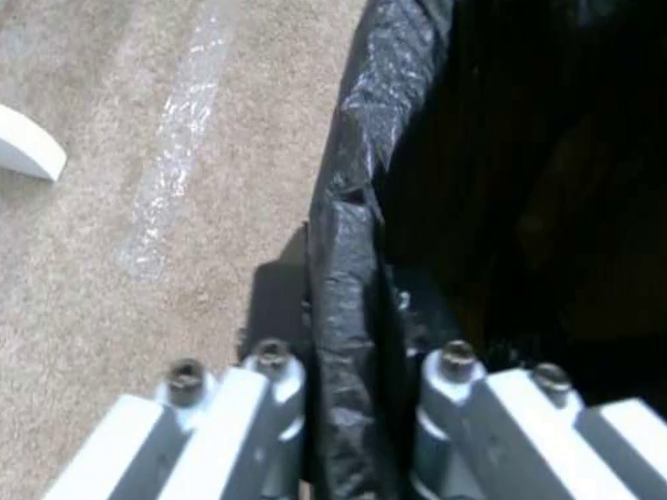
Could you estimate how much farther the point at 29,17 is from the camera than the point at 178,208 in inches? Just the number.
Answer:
2.9
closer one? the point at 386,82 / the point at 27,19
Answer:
point at 386,82
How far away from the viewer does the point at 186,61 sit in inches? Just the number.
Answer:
18.2
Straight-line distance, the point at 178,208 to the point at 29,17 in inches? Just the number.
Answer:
11.0
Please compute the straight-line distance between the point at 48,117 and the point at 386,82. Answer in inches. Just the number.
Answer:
17.1
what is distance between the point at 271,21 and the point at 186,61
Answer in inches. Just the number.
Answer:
4.1
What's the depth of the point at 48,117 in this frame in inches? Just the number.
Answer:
16.4
